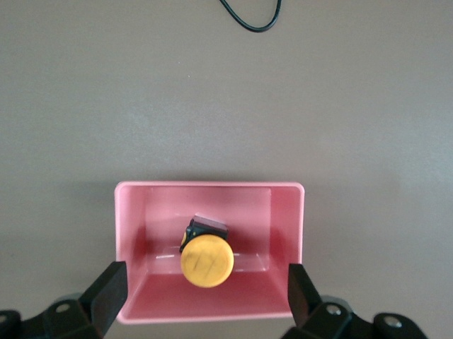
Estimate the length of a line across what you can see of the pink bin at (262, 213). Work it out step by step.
Actual size ≈ 14.2 cm
Edge pixels: (117, 252), (301, 252)
Apparent size = 301 - 117 = 184 px
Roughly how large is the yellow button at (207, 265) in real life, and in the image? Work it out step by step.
Actual size ≈ 3.8 cm
Edge pixels: (207, 234), (207, 287)
Apparent size = 287 - 234 = 53 px
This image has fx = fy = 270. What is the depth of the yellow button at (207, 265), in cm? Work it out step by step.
Depth = focal length · actual size / apparent size = 270 · 3.8 / 53 = 19.4 cm
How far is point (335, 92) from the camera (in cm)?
28.7
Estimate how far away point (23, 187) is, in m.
0.258
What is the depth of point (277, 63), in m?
0.279
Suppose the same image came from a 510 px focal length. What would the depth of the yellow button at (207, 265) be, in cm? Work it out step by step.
Depth = focal length · actual size / apparent size = 510 · 3.8 / 53 = 36.6 cm
